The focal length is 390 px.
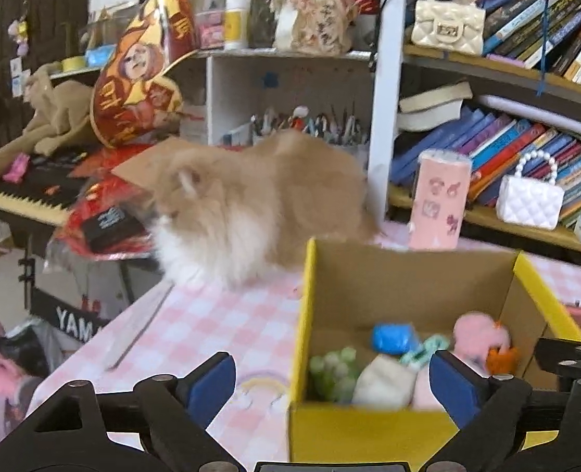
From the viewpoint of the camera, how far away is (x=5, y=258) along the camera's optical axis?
2032mm

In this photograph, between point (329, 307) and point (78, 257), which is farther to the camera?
point (78, 257)

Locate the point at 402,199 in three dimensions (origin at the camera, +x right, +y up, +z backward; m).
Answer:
(0.213, 0.071, -0.719)

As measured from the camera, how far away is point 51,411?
7.4cm

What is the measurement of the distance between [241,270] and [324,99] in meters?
0.625

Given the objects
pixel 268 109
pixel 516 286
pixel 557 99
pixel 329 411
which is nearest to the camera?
pixel 329 411

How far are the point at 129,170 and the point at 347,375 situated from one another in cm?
65.8

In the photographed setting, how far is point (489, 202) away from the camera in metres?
0.687

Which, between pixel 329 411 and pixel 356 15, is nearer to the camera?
pixel 329 411

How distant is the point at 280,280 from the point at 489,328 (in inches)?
11.12

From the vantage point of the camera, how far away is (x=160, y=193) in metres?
0.477

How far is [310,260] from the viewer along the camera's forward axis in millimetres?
352

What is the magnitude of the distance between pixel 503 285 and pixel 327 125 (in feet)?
2.057

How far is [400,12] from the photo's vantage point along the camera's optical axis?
1.839ft

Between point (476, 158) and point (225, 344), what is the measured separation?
57.2 cm

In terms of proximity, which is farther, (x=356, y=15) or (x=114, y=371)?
(x=356, y=15)

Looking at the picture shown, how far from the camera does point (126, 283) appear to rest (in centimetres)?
123.2

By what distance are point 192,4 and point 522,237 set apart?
0.913 m

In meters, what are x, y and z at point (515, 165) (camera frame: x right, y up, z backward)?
(0.417, 0.140, -0.634)

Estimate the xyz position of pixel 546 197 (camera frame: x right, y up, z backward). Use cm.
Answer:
(46.1, 7.8, -59.4)

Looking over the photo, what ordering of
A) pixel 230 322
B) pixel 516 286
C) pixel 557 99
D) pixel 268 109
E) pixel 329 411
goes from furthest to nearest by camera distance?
1. pixel 268 109
2. pixel 557 99
3. pixel 230 322
4. pixel 516 286
5. pixel 329 411

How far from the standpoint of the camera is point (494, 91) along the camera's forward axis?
0.631 m

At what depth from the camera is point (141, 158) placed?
81.8 cm
